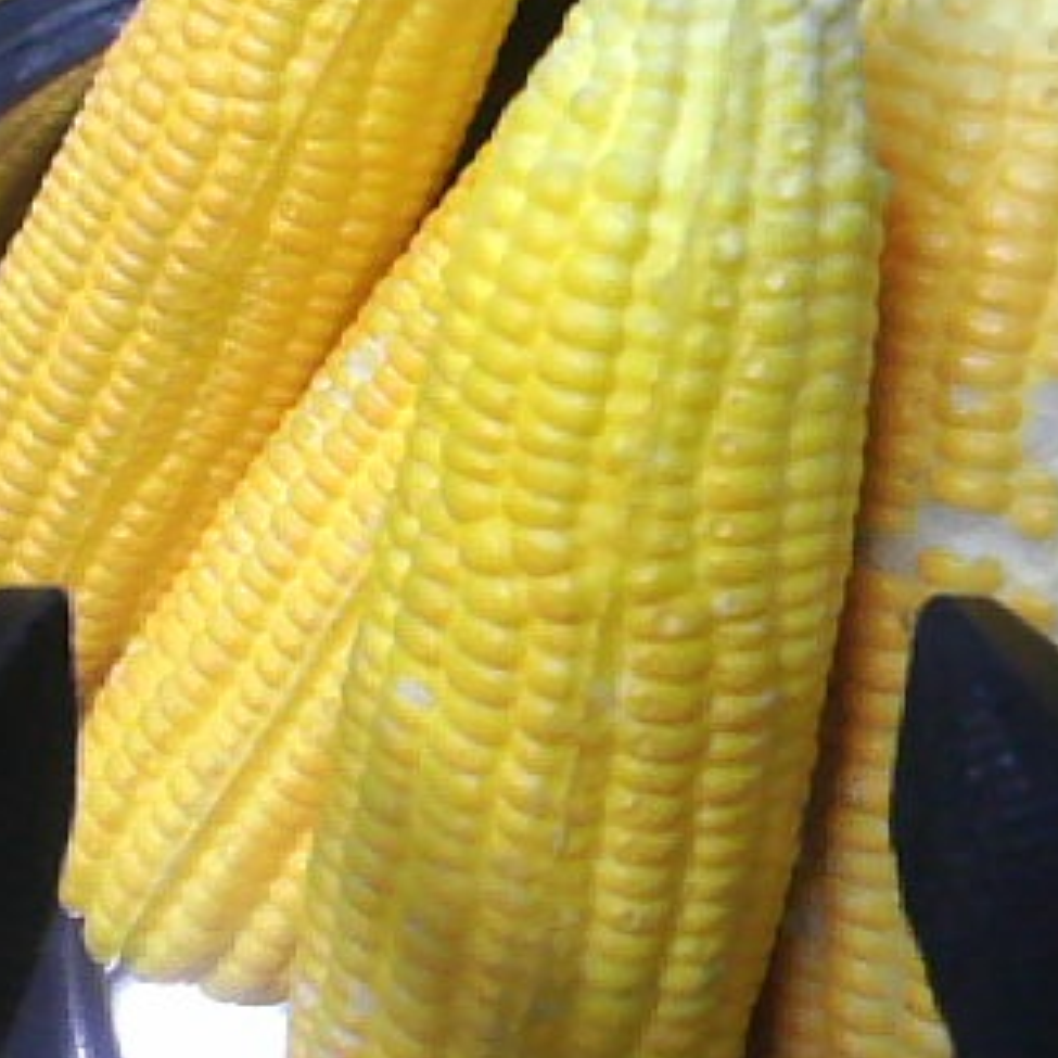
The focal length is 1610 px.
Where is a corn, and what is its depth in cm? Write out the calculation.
Position in the image: (600, 600)
Opposite edges: (415, 416), (854, 495)
Size in pixels = √((854 − 415)² + (495 − 416)²) = 446 px
Actual size ≈ 4.3 cm
Depth = focal length × actual size / size in pixels = 1610 × 4.3 / 446 = 15.5 cm
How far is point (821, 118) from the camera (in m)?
0.14
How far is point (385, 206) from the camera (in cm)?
20.6
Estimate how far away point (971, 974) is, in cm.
10.6
